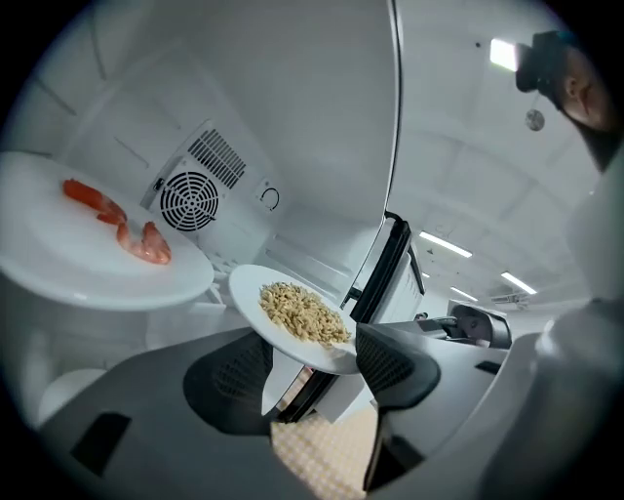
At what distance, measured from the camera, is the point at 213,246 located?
8.64 inches

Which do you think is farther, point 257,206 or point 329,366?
point 257,206

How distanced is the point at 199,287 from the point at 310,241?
226 mm

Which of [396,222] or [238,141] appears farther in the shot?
[396,222]

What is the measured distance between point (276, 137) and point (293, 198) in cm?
14.5

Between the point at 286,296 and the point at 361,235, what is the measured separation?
0.19 m

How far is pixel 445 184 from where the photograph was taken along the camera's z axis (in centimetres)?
216.1

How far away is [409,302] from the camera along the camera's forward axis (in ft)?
1.30

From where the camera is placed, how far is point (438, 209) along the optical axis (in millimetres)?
2723

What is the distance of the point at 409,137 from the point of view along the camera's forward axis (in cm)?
189.4

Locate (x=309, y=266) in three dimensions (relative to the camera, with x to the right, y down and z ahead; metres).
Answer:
(-0.008, 0.027, 0.269)

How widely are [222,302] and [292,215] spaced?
24.8 centimetres

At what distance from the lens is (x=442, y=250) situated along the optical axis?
3554 millimetres

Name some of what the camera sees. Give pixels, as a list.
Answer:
- shrimp plate (58,269)

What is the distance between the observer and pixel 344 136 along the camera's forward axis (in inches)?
5.05

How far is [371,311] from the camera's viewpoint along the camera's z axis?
22.5 cm

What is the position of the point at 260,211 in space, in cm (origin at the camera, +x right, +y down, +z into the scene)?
(-10.5, -7.9, 27.6)

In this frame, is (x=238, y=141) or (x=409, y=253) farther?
(x=409, y=253)
